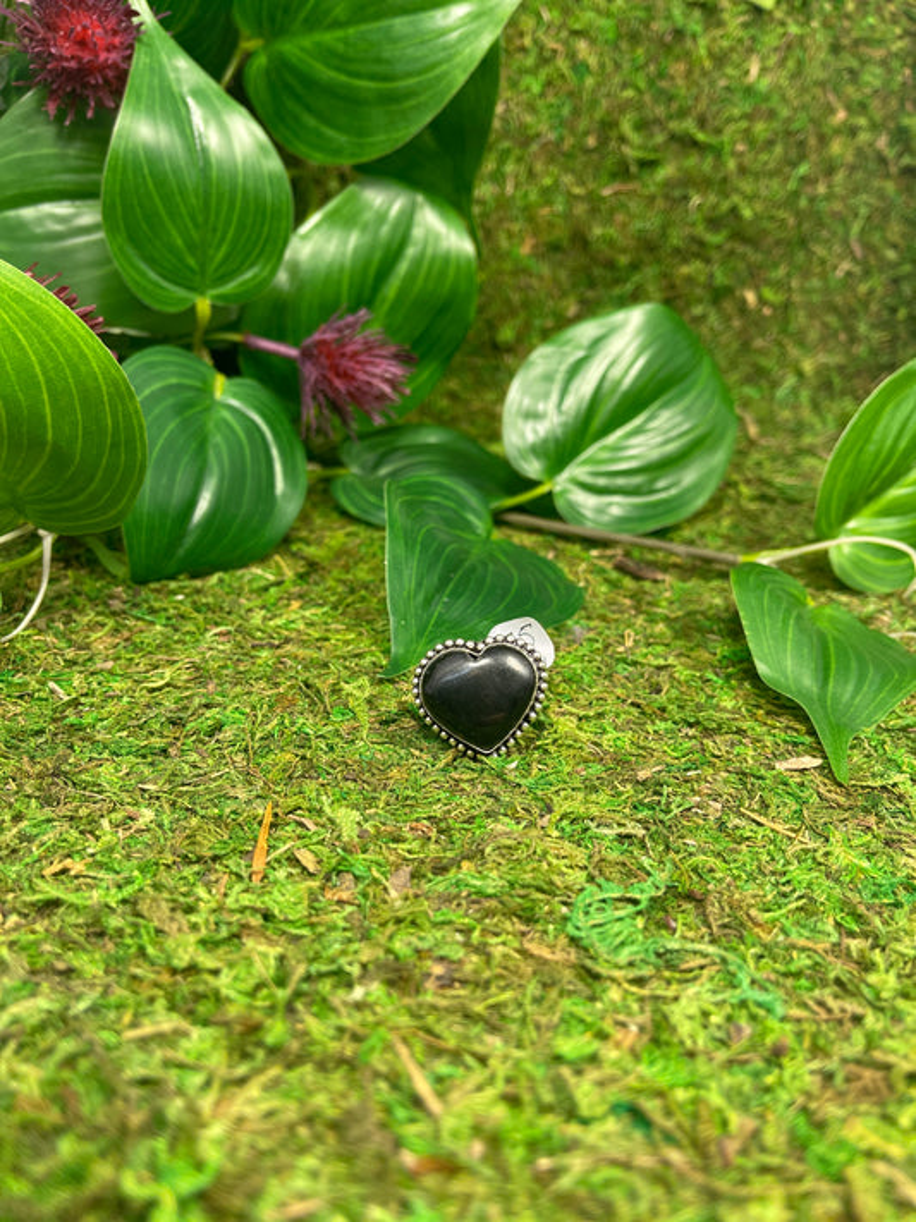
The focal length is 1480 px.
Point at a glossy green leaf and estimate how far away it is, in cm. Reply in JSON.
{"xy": [373, 275], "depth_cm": 38.4}
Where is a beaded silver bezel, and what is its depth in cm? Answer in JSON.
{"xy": [478, 652], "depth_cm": 30.4}
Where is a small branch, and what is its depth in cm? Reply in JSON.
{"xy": [621, 538], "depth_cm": 38.4}
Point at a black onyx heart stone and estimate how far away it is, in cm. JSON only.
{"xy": [480, 691], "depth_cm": 29.7}
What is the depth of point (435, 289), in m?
0.389
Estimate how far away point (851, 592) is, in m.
0.378
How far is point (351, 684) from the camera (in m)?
0.323
